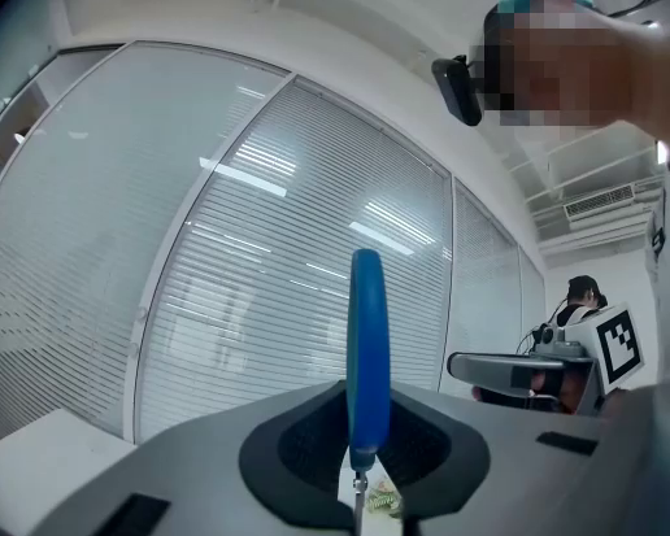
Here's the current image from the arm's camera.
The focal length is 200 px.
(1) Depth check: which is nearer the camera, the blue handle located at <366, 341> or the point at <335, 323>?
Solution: The blue handle located at <366, 341>.
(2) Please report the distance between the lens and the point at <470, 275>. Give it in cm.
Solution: 96.2 centimetres.
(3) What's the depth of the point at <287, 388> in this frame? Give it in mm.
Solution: 515 millimetres.
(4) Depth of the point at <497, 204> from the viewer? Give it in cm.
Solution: 139.0 centimetres.
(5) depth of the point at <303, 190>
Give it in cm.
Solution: 67.7 centimetres.
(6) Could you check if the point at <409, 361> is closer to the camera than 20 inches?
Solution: Nope.
